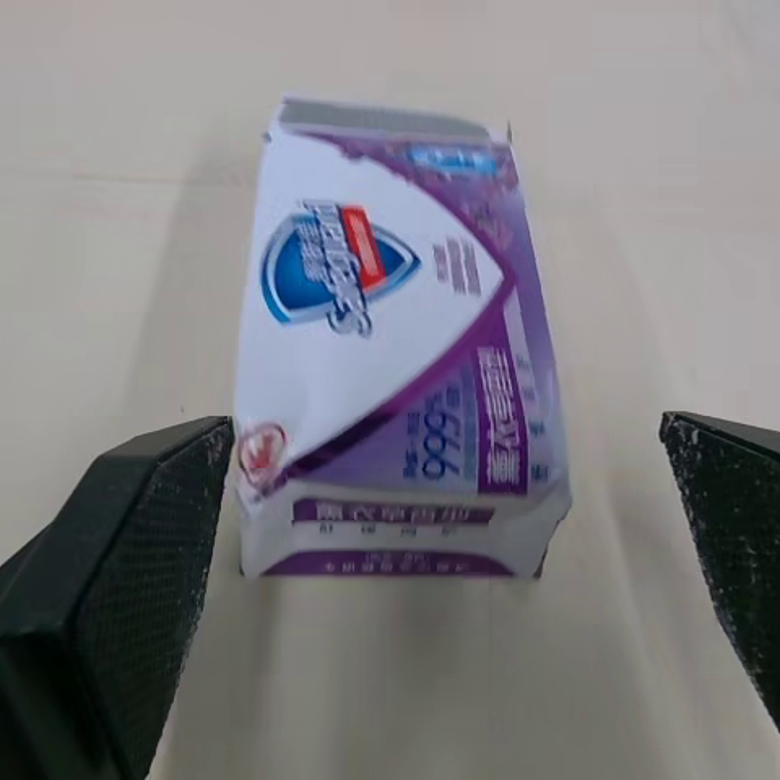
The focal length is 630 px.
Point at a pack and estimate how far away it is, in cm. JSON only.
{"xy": [395, 421], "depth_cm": 9.9}
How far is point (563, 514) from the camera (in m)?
0.10
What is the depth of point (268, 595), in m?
0.11
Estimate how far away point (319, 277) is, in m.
0.12
